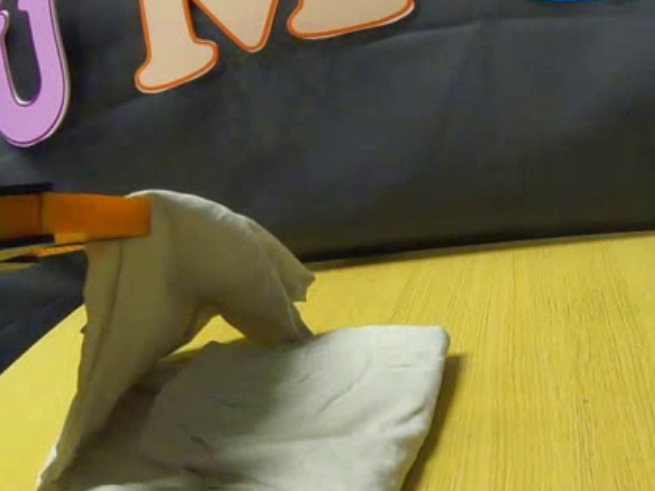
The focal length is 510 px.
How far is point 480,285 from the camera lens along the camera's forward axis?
1.766 feet

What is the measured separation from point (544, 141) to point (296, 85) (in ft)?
1.05

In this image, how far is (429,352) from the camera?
38.6 cm

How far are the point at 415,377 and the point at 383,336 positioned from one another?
0.218ft

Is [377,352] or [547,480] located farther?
[377,352]

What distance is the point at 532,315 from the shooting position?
0.45 metres

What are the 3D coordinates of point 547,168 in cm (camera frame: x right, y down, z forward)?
(25.6, -11.2, 55.4)

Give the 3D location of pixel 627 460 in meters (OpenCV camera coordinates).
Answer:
(0.182, 0.154, 0.245)

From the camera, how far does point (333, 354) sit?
1.387ft

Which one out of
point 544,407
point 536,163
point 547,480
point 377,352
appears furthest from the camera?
point 536,163

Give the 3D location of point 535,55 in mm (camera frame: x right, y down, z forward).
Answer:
(215, -257, 507)

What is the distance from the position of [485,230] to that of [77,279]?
0.81 meters

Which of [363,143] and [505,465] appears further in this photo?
[363,143]

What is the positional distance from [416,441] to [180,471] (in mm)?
194

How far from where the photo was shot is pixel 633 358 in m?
0.34

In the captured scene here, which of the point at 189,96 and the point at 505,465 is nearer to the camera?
the point at 505,465

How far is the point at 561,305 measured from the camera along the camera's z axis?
1.470 feet

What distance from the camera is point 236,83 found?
642mm

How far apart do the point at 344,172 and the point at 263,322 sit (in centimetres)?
28.0

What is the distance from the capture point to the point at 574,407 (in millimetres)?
309

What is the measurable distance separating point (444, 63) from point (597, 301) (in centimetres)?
35.8

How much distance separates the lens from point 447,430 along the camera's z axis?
1.099ft

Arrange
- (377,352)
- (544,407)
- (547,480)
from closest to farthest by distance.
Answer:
(547,480)
(544,407)
(377,352)
